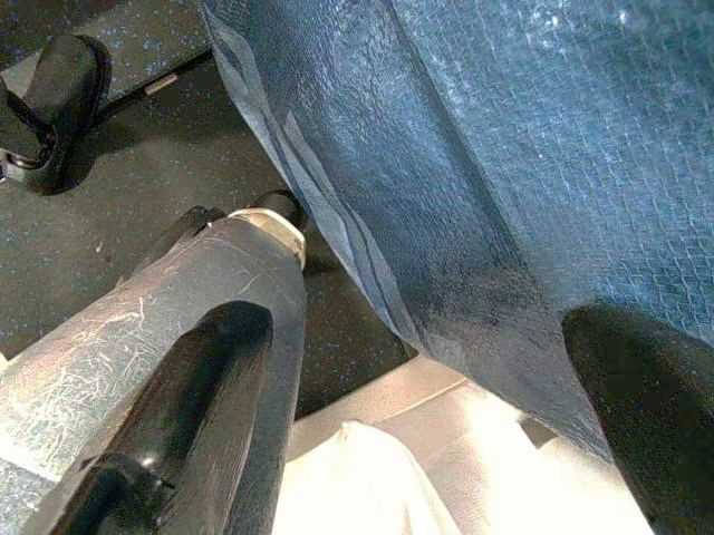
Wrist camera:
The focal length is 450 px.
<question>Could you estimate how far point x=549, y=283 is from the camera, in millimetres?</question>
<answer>Approximately 112 mm</answer>
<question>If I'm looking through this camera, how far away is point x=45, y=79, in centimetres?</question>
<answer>Approximately 51.7 cm</answer>
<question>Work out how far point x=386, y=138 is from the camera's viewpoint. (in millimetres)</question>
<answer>Approximately 137 mm</answer>
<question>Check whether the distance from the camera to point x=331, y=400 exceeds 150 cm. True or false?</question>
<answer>False</answer>
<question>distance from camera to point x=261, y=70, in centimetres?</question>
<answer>Approximately 22.4 cm</answer>
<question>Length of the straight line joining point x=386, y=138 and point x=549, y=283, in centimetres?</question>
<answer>Approximately 6.3 cm</answer>
